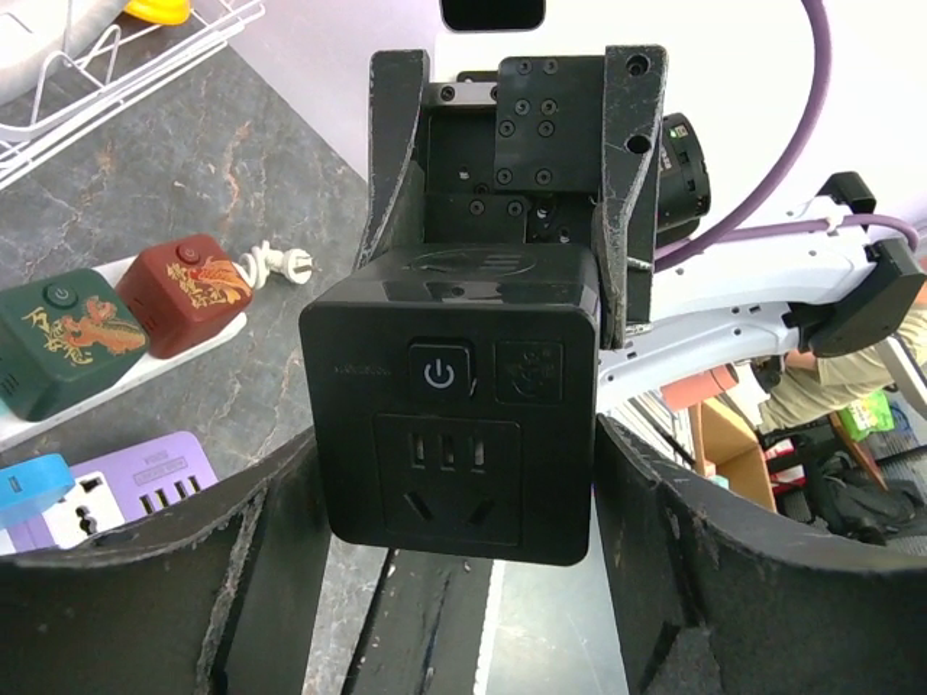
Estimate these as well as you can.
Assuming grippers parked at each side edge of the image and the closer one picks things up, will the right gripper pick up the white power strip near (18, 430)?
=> no
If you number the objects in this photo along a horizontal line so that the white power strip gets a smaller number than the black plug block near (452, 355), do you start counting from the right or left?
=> left
